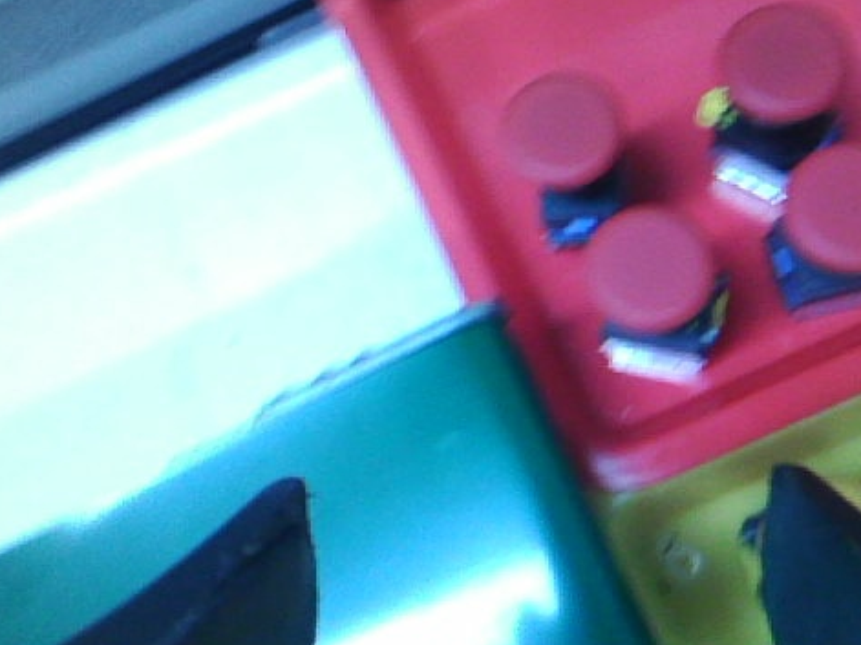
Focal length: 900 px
How distant is the red button near <651, 265> from the yellow tray near <688, 567>? Tell me briefly.

~11.5 centimeters

would the red button near <651, 265> be more than 8 centimeters across
Yes or no?

No.

Looking at this photo, is the yellow tray or the red button near <651, 265> farther from where the picture was taken? Tell me briefly.

The yellow tray, by depth.

